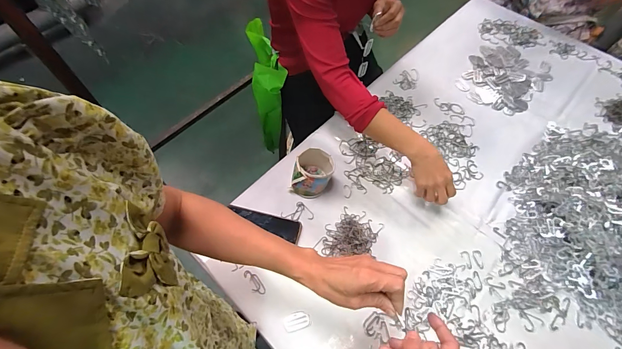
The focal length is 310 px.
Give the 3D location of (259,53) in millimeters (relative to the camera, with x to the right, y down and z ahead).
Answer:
(-162, -381, 977)

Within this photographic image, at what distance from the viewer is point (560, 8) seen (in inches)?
43.87

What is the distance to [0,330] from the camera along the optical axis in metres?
0.174

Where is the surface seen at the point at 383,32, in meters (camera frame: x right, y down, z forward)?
(0.167, -0.327, 0.716)

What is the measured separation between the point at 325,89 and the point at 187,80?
5.629 ft

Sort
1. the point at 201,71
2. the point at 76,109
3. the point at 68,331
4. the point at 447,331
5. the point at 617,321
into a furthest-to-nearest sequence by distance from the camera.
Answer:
the point at 201,71
the point at 617,321
the point at 447,331
the point at 76,109
the point at 68,331

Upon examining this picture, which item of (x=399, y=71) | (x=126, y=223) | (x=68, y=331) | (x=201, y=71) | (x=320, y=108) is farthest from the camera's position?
(x=201, y=71)

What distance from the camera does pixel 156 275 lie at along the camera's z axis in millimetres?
275

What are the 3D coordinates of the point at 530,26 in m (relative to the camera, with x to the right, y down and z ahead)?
(0.736, -0.497, 1.045)

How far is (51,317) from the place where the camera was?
0.648 ft

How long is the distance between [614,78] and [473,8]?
0.473m

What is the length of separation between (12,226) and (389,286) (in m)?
0.342

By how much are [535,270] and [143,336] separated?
69.8 centimetres

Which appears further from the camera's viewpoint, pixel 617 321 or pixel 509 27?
pixel 509 27

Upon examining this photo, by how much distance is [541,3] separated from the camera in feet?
3.664

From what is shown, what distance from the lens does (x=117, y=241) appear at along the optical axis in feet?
0.867

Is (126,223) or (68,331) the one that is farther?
(126,223)

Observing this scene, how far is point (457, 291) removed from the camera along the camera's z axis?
601mm

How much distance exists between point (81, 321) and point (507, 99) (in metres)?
1.001

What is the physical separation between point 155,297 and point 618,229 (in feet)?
2.591

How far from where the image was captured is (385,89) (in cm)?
88.0

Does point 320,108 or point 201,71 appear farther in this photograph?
point 201,71

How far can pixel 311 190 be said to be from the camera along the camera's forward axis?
672mm
